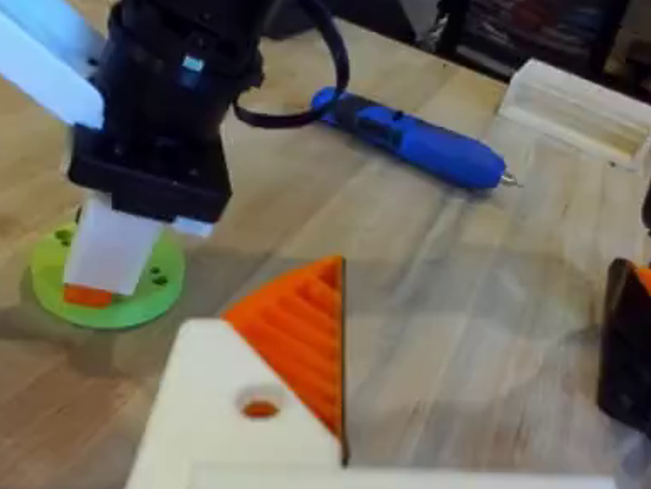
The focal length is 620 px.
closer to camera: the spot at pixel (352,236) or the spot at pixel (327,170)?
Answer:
The spot at pixel (352,236)
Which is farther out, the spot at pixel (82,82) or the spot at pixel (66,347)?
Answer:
The spot at pixel (66,347)
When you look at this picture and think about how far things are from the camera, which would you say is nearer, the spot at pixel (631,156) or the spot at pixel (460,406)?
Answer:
The spot at pixel (460,406)
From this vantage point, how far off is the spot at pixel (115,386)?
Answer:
13.1in
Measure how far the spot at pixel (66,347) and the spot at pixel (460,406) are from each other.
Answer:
9.2in
